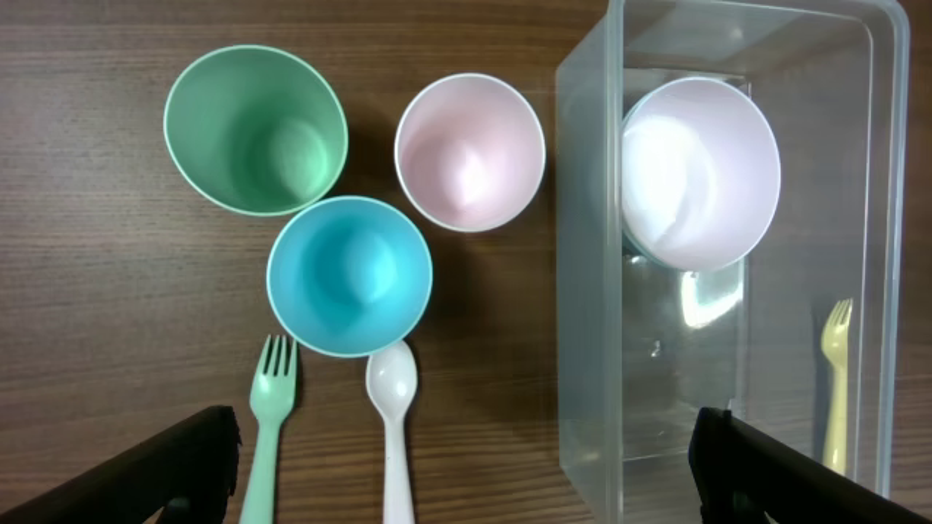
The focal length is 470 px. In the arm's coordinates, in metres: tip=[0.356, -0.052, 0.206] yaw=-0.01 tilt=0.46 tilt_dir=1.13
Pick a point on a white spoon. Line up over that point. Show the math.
White spoon: at (393, 368)
Going straight down, the gripper lands at: (407, 320)
Error right in the picture ≈ -0.002 m
Error up in the picture ≈ -0.044 m
Picture right, in the arm's axes = (cos(yaw), sin(yaw)) = (cos(-0.01), sin(-0.01)) = (1.000, -0.010)
Picture up, in the arm's axes = (-sin(yaw), cos(yaw)) = (0.010, 1.000)
Move = error right × picture right + error up × picture up = -0.002 × (1.000, -0.010) + (-0.044) × (0.010, 1.000) = (-0.002, -0.044) m
Target = tip + move = (0.356, -0.052) + (-0.002, -0.044) = (0.354, -0.096) m
Distance to move = √((-0.002)² + (-0.044)²) = 0.044 m
Lined up before the move (within 0.02 m)? 0.044 ≥ 0.02, so no
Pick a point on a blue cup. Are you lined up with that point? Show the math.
Blue cup: at (351, 268)
Going straight down, the gripper lands at: (407, 320)
Error right in the picture ≈ -0.028 m
Error up in the picture ≈ 0.021 m
Picture right, in the arm's axes = (cos(yaw), sin(yaw)) = (cos(-0.01), sin(-0.01)) = (1.000, -0.010)
Picture up, in the arm's axes = (-sin(yaw), cos(yaw)) = (0.010, 1.000)
Move = error right × picture right + error up × picture up = -0.028 × (1.000, -0.010) + 0.021 × (0.010, 1.000) = (-0.028, 0.021) m
Target = tip + move = (0.356, -0.052) + (-0.028, 0.021) = (0.328, -0.031) m
Distance to move = √((-0.028)² + 0.021²) = 0.035 m
Lined up (within 0.02 m)? 0.035 ≥ 0.02, so no
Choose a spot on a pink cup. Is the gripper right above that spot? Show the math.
Pink cup: at (471, 150)
Going straight down, the gripper lands at: (407, 320)
Error right in the picture ≈ 0.048 m
Error up in the picture ≈ 0.098 m
Picture right, in the arm's axes = (cos(yaw), sin(yaw)) = (cos(-0.01), sin(-0.01)) = (1.000, -0.010)
Picture up, in the arm's axes = (-sin(yaw), cos(yaw)) = (0.010, 1.000)
Move = error right × picture right + error up × picture up = 0.048 × (1.000, -0.010) + 0.098 × (0.010, 1.000) = (0.049, 0.098) m
Target = tip + move = (0.356, -0.052) + (0.049, 0.098) = (0.405, 0.046) m
Distance to move = √(0.049² + 0.098²) = 0.110 m
Lined up (within 0.02 m)? 0.110 ≥ 0.02, so no
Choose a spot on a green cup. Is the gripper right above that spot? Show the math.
Green cup: at (257, 136)
Going straight down, the gripper lands at: (407, 320)
Error right in the picture ≈ -0.084 m
Error up in the picture ≈ 0.100 m
Picture right, in the arm's axes = (cos(yaw), sin(yaw)) = (cos(-0.01), sin(-0.01)) = (1.000, -0.010)
Picture up, in the arm's axes = (-sin(yaw), cos(yaw)) = (0.010, 1.000)
Move = error right × picture right + error up × picture up = -0.084 × (1.000, -0.010) + 0.100 × (0.010, 1.000) = (-0.083, 0.101) m
Target = tip + move = (0.356, -0.052) + (-0.083, 0.101) = (0.273, 0.049) m
Distance to move = √((-0.083)² + 0.101²) = 0.131 m
Lined up (within 0.02 m)? 0.131 ≥ 0.02, so no
